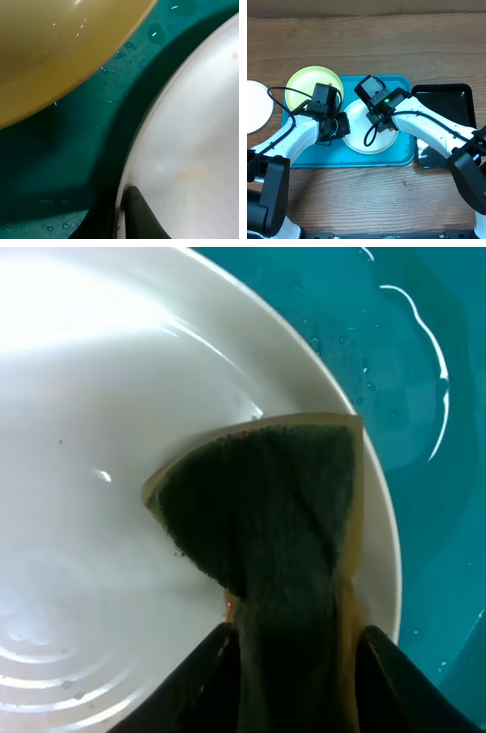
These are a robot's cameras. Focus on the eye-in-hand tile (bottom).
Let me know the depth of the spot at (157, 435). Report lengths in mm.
123 millimeters
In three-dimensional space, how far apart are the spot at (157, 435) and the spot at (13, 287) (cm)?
4.8 centimeters
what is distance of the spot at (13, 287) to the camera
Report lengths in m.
0.112 meters
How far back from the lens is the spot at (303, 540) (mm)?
88 millimeters
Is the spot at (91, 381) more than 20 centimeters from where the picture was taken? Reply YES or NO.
NO
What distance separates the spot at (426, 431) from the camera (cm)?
13.1 centimeters
